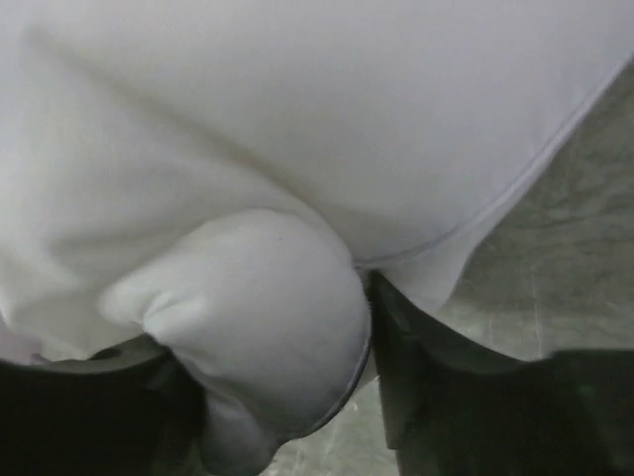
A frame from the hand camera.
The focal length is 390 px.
Measure the spot at pixel 428,395 to the spot at pixel 169,348, straight line. [millimeters] Roughly is fine. Reply in plain English.
The spot at pixel 169,348 lies at a distance from the spot at pixel 428,395 of about 52 millimetres.
From where this photo was taken, how far away is the spot at pixel 169,348? [millimeters] Roughly is fine. Reply in plain English.
The estimated depth of the spot at pixel 169,348 from the camera is 81 millimetres.
Which is closer: the spot at pixel 428,395, the spot at pixel 229,435? Reply in plain English.
Out of the spot at pixel 428,395 and the spot at pixel 229,435, closest to the camera is the spot at pixel 428,395.
distance from camera to the spot at pixel 568,170? [millimeters] Roughly is fine. Reply in plain English.
Measured from the camera, the spot at pixel 568,170 is 192 millimetres away.
